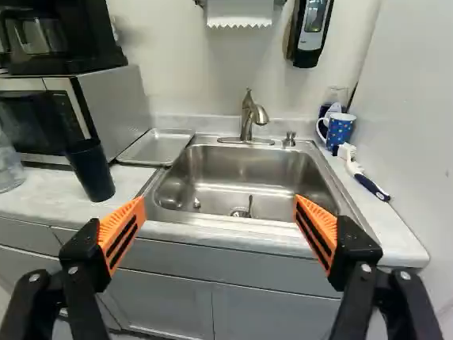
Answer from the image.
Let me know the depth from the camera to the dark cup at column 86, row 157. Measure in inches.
~18 in
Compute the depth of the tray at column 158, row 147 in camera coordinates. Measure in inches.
~32 in
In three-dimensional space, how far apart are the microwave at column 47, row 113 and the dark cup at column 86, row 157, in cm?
~25 cm
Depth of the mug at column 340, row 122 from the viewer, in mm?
~707 mm
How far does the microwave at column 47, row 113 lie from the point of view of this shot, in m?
~0.56 m
